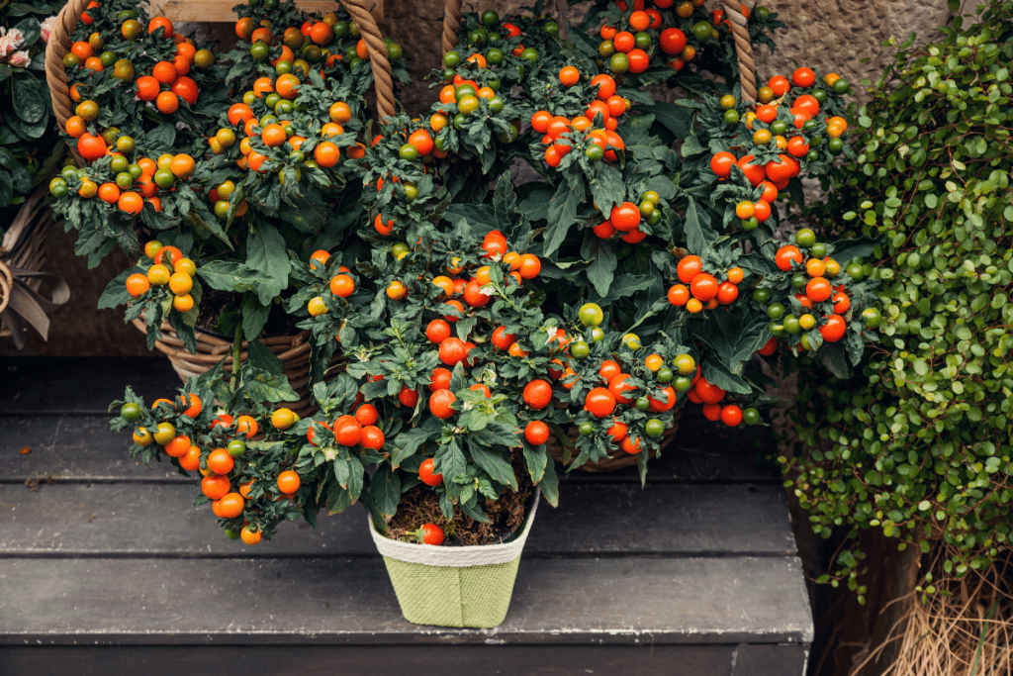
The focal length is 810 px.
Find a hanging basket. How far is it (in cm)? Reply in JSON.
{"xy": [223, 349], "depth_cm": 83.9}
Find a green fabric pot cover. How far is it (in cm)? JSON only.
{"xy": [455, 579], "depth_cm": 72.7}
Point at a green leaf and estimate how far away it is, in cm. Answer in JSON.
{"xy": [562, 213], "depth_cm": 73.0}
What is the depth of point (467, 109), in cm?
71.5
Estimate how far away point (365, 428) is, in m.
0.687
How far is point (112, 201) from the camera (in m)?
0.729
